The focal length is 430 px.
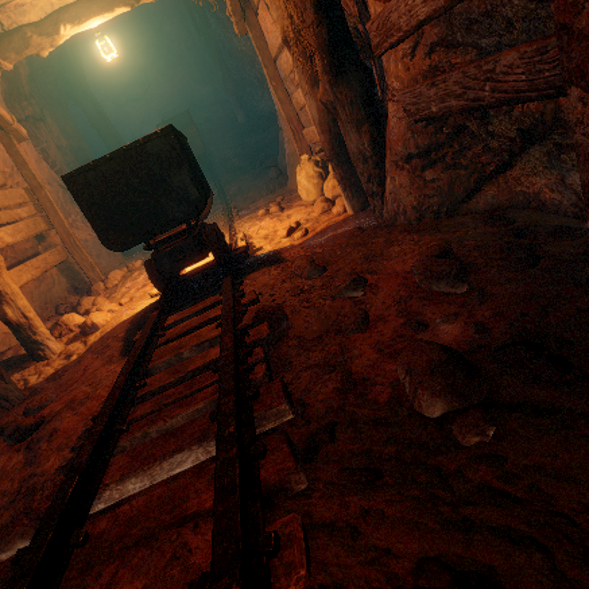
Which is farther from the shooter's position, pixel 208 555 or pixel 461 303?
pixel 461 303

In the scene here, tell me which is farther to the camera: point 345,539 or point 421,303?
point 421,303

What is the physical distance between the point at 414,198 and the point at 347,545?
2.82 meters

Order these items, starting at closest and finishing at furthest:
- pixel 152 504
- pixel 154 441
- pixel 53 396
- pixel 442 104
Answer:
pixel 152 504, pixel 154 441, pixel 442 104, pixel 53 396

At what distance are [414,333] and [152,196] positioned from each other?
8.67 feet

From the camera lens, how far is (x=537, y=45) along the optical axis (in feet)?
5.98

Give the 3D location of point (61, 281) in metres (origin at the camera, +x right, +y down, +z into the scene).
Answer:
(-4.26, -0.24, 7.86)

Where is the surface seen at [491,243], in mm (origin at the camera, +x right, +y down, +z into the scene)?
(1244, -321, 2742)

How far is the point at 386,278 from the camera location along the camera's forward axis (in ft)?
9.58

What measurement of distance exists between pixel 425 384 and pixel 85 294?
787 cm

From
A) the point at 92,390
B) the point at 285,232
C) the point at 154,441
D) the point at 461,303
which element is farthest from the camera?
the point at 285,232

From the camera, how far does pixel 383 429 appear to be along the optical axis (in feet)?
5.75

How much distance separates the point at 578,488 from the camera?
117cm

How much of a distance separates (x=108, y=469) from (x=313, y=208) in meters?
5.19

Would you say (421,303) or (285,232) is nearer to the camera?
(421,303)

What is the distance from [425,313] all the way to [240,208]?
8627 mm

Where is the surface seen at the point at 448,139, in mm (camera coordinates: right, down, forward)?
(1106, -1112, 3143)

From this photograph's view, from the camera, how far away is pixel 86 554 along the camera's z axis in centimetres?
144

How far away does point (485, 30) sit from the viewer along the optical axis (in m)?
2.62

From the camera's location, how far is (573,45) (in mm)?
1340

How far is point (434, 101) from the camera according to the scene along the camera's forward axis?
280 centimetres

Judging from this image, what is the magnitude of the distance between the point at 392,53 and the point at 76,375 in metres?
3.89

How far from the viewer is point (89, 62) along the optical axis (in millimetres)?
15788
